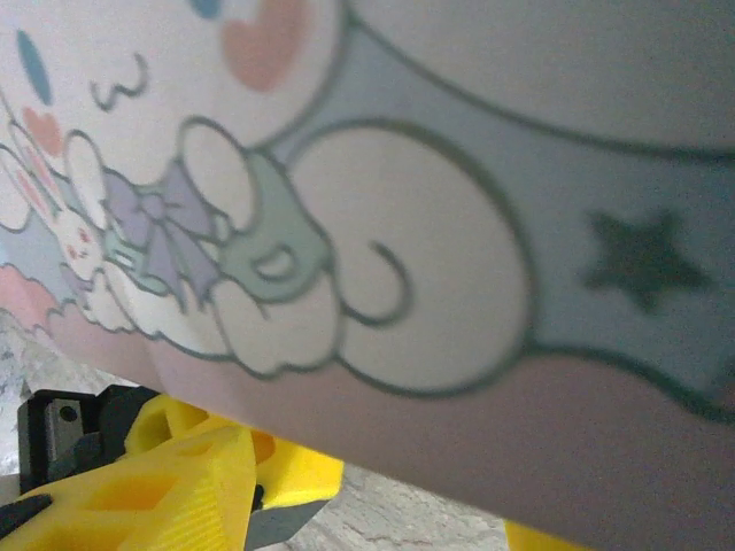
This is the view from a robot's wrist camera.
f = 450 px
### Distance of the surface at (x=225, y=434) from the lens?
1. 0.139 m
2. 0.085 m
2.

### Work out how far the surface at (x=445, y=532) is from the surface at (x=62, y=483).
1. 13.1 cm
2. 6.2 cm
1.

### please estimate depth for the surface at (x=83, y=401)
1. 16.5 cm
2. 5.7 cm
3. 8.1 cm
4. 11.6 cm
1.

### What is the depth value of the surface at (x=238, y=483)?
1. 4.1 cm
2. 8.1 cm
2.

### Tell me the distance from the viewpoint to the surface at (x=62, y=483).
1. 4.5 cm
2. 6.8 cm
2.

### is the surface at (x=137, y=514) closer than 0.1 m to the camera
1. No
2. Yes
2.

